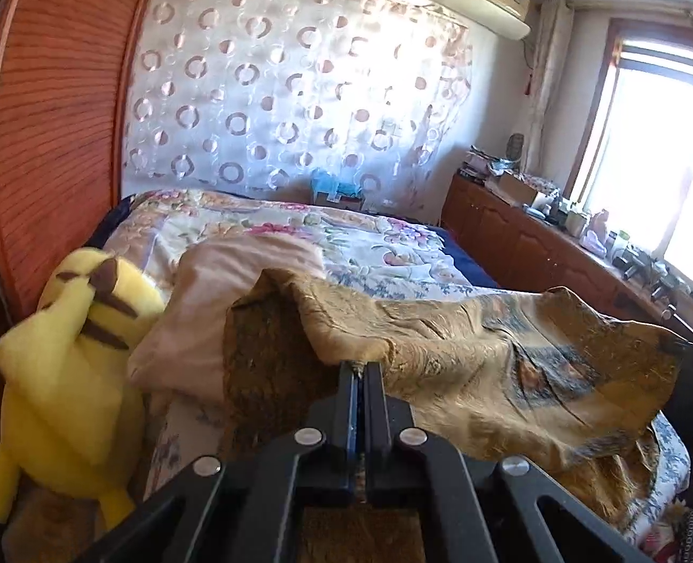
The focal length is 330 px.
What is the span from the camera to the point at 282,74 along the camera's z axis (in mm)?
1625

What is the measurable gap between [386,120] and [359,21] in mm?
697

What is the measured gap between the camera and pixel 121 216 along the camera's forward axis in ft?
3.01

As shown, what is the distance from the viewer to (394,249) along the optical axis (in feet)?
4.27

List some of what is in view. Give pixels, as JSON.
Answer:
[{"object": "toy", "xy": [71, 358]}]

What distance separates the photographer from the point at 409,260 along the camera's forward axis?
1.25m

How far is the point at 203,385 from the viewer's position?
0.22 metres

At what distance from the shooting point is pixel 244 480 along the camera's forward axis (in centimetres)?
6.5

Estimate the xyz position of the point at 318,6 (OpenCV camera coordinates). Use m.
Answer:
(-0.189, -1.621, 1.422)

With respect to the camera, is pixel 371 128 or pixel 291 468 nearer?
pixel 291 468

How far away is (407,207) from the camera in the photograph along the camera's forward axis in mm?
2283

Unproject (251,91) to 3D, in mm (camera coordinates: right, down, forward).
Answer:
(-564, -1108, 1633)

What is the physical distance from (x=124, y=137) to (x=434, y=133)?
1854 mm

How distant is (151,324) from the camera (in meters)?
0.43

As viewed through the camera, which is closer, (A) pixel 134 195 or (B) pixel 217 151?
(A) pixel 134 195

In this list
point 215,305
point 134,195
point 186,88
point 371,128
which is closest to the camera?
point 215,305

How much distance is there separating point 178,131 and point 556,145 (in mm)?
2423

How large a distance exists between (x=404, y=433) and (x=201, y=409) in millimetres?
201
